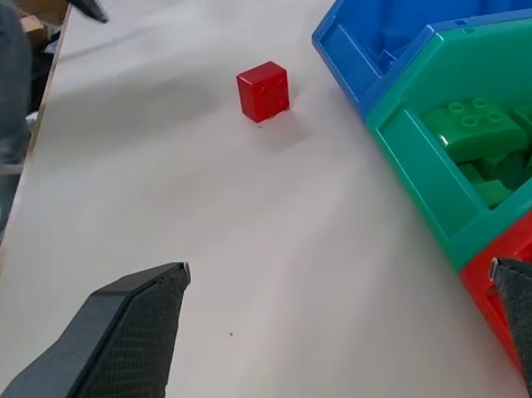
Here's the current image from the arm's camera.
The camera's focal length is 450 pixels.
Prompt: Look at the red block at (264, 83): is the green block at (470, 128) to its left or its right in the photo?
Response: right

Prompt: From what you can see, is the red block at (264, 83) too wide to fit between fingers opened to 0.02 m?
Response: yes

